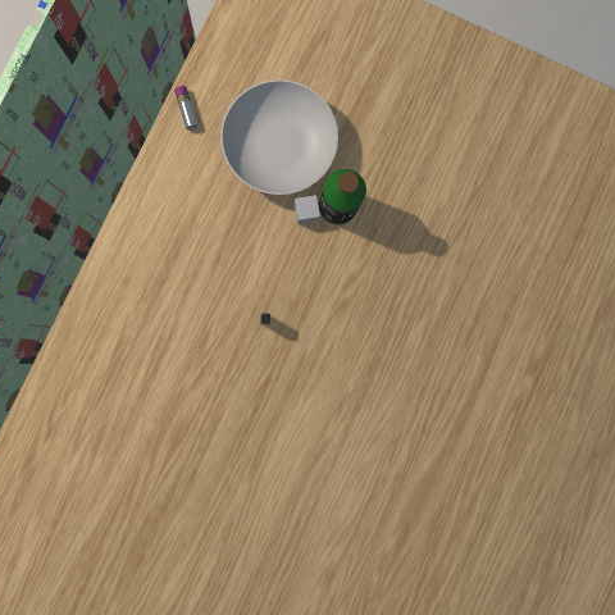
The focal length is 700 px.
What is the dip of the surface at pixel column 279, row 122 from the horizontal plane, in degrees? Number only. 2
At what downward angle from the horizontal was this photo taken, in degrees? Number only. 85
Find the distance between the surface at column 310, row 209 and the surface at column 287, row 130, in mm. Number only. 152
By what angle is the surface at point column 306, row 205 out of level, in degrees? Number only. 0
